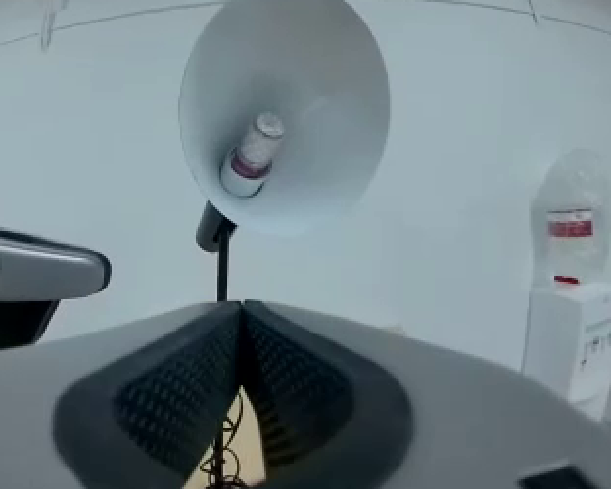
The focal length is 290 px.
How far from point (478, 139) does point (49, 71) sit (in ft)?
6.791

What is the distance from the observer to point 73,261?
149 millimetres

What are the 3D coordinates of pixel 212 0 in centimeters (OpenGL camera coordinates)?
(-39.3, 108.9, -98.6)

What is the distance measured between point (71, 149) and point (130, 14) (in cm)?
73.2

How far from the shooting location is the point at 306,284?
45.37 inches

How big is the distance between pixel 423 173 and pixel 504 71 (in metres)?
0.676

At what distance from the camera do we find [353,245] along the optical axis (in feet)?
3.776

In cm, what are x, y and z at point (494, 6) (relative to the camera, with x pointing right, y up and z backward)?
(103.4, 110.1, -109.2)

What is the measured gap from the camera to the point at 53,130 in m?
0.996

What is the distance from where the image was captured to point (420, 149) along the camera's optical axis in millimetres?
1131

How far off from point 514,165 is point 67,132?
6.625ft

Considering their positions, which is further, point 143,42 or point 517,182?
point 517,182

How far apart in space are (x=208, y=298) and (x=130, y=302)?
1.115 feet

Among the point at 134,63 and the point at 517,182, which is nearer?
the point at 134,63

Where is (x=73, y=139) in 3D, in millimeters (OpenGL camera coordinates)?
(-1037, 420, -1011)

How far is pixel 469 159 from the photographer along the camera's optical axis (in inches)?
45.39

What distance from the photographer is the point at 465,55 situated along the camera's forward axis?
1.105 m

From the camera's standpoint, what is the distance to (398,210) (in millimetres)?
1150

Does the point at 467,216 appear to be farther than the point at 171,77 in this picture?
Yes

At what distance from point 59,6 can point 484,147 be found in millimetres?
2299

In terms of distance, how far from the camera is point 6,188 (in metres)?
1.009
